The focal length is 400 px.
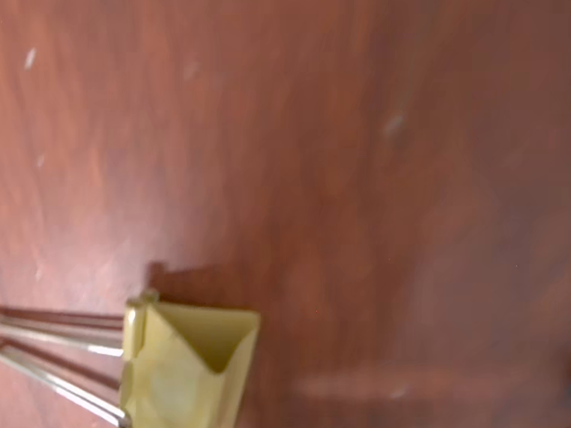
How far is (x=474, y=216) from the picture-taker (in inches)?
3.10

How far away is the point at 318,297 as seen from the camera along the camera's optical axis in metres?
0.085

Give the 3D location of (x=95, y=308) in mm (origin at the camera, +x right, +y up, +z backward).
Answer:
(-45, -21, -87)

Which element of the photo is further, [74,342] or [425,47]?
[74,342]

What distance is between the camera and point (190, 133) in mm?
73

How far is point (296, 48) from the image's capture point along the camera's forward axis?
68mm

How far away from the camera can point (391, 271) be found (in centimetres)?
8.3

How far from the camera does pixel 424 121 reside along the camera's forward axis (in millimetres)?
73

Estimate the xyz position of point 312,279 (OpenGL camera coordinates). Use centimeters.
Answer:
(0.4, -1.2, -8.3)

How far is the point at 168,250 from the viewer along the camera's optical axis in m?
0.081

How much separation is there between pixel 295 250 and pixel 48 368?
73 millimetres

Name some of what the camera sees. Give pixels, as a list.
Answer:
- lone yellow clip (181,391)

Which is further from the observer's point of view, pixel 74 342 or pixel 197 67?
pixel 74 342

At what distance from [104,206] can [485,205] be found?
6.7cm

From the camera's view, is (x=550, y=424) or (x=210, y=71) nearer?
(x=210, y=71)

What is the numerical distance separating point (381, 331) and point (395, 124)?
3.8cm

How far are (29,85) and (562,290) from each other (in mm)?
100

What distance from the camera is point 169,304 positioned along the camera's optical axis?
8.3 cm
